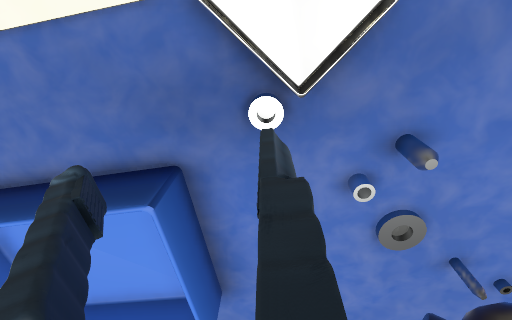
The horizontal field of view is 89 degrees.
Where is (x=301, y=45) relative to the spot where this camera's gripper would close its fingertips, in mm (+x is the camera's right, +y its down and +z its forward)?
(45, -120, 95)

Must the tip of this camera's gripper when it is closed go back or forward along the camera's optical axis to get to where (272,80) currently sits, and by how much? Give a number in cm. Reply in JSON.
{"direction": "forward", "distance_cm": 11.6}

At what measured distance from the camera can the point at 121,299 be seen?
49.0 centimetres

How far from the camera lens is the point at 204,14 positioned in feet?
0.929

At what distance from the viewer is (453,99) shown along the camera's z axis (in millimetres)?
310

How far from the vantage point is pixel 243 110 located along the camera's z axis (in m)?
0.328

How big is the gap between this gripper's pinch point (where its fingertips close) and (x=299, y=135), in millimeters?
156

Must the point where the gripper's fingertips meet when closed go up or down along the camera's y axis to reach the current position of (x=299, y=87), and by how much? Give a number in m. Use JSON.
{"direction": "up", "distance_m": 0.079}

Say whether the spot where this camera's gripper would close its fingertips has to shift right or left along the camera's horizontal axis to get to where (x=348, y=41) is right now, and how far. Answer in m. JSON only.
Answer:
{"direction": "right", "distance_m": 0.091}

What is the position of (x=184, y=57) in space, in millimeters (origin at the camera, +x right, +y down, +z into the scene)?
(-83, -119, 303)

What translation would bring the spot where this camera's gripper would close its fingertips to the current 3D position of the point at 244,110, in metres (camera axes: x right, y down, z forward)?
(-0.020, -0.056, 0.134)

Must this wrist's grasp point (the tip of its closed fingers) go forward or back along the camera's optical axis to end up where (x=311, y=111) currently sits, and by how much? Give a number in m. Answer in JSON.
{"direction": "forward", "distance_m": 0.130}

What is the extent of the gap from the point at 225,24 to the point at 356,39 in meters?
0.129

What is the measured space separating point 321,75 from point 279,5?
0.085 meters

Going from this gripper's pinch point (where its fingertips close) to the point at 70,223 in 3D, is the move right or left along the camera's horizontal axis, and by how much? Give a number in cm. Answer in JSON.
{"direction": "left", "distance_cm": 9.9}

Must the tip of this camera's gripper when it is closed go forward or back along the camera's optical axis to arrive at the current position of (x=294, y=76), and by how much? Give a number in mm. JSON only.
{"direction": "forward", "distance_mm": 109}

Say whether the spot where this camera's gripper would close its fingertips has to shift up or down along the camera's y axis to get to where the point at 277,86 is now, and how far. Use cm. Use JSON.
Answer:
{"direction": "up", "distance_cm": 8.2}

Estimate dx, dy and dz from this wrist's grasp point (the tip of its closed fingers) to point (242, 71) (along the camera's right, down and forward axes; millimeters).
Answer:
(-21, -98, 113)

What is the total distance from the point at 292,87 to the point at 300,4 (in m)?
0.085

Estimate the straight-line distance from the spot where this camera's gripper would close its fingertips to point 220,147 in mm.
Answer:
167
